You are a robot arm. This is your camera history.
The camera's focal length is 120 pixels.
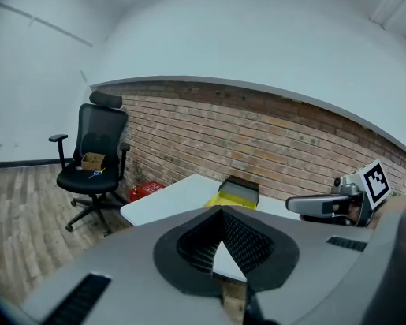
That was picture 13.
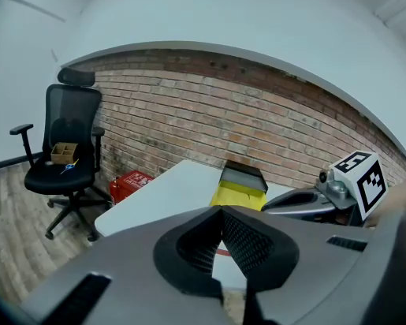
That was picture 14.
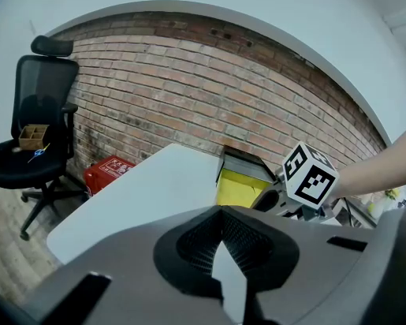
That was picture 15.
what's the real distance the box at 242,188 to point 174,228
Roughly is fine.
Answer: 359 millimeters
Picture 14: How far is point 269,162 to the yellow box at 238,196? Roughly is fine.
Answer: 346 millimeters
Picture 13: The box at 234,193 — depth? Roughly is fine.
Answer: 583 millimeters
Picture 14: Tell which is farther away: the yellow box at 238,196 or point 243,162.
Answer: point 243,162
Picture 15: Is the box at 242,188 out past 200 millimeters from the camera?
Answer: yep
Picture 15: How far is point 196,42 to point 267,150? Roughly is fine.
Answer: 692 millimeters
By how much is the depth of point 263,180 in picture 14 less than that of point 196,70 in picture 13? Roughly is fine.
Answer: 175 millimeters
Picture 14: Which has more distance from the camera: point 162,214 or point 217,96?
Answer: point 217,96
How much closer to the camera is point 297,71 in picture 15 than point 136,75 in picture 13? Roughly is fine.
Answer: 499 millimeters
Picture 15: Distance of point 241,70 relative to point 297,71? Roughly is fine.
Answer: 327 millimeters
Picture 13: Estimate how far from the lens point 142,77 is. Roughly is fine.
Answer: 900 millimeters
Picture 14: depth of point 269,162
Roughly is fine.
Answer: 664 millimeters
